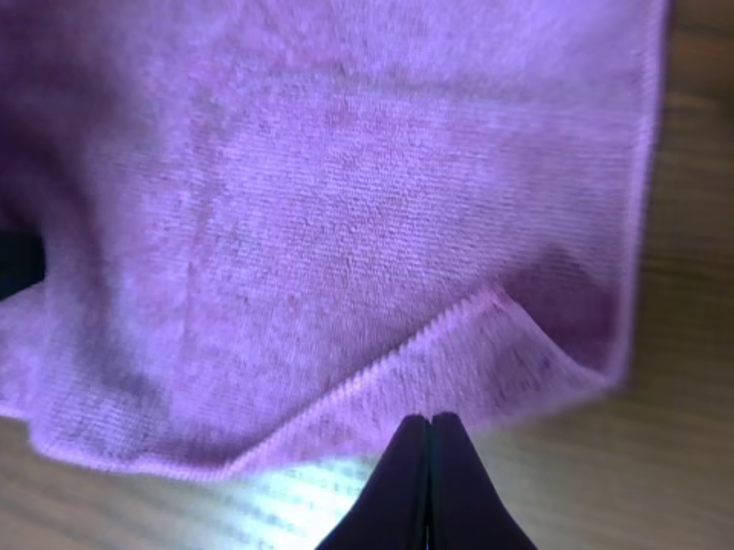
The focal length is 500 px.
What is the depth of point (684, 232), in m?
0.15
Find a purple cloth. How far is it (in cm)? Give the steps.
Pixel: (321, 182)
Edge pixels: (43, 239), (638, 239)
Size in the image = 638 − 43 = 595 px
Physical size ≈ 20.8 cm
Distance = focal length × physical size / size in the image = 500 × 20.8 / 595 = 17.5 cm
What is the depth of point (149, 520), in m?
0.17
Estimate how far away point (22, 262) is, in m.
0.17
